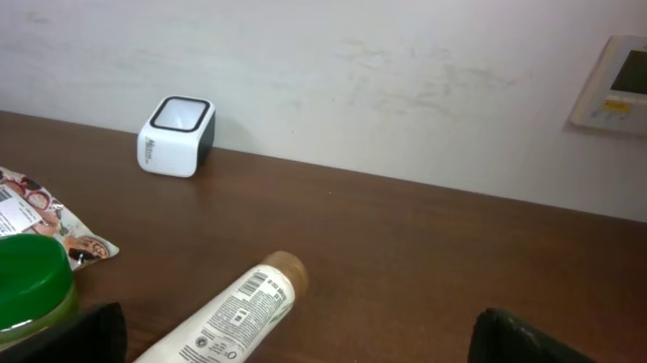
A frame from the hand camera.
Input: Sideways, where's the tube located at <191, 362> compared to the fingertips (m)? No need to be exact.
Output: left by 0.07
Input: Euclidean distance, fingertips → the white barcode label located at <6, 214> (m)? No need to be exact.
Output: 0.37
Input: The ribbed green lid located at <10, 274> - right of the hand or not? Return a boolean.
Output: false
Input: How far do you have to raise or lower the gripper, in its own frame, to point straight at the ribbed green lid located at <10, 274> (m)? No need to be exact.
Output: down by 0.06
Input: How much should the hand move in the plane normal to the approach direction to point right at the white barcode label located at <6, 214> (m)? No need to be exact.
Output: left by 0.28, then down by 0.09
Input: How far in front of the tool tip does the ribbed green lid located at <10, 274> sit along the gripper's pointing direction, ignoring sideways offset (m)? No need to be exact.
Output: 0.10
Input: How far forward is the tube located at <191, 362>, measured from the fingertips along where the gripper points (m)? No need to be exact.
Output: 0.09
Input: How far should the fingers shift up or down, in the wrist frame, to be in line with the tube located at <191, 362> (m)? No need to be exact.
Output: down by 0.12
